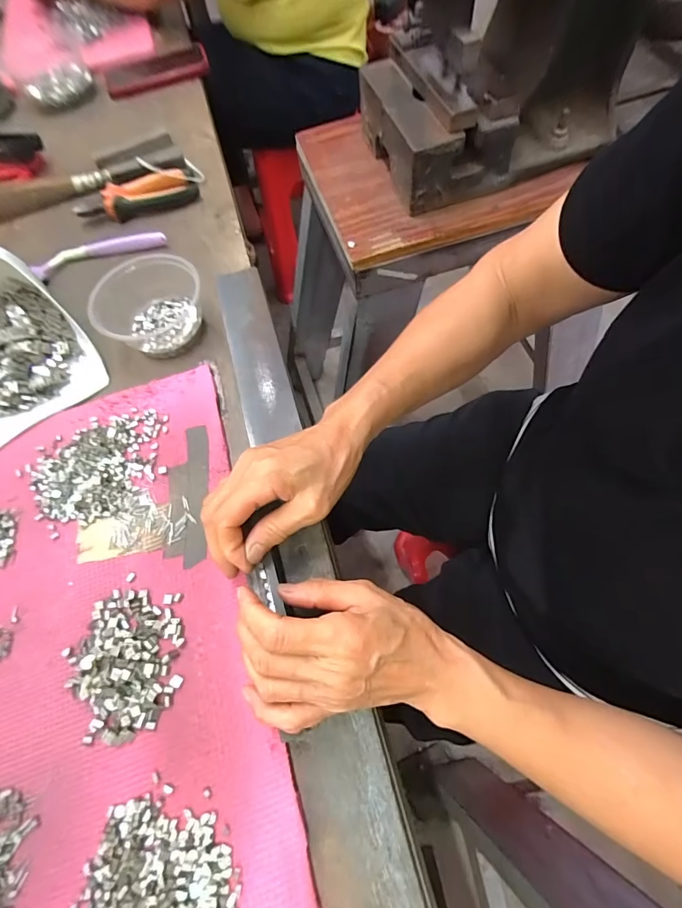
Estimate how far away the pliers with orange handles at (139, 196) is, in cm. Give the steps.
Opposite edges: (75, 212), (203, 180)
Actual size: about 16.8 cm
Apparent size = sqrt((203 - 75)^2 + (212 - 180)^2) = 132 px
Focal length: about 410 px
Distance = focal length * actual size / apparent size = 410 * 16.8 / 132 = 52.2 cm
